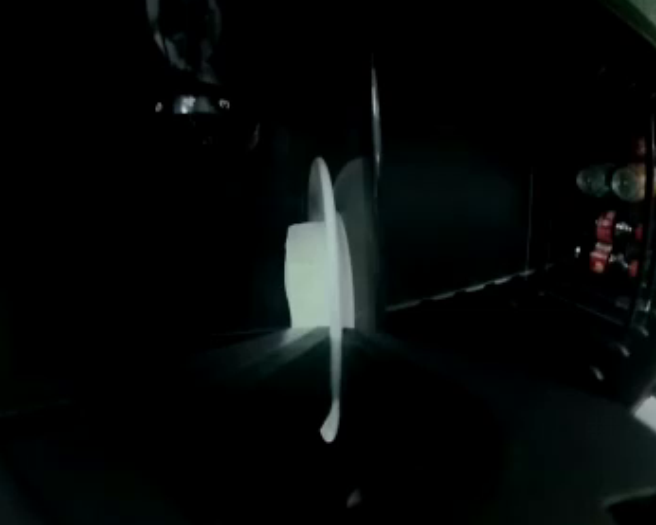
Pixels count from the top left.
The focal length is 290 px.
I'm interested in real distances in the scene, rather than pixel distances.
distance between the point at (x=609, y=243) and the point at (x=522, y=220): 18.4 cm
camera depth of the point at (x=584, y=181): 37.0 cm
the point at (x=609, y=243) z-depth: 39.1 cm
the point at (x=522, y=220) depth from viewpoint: 43.4 cm
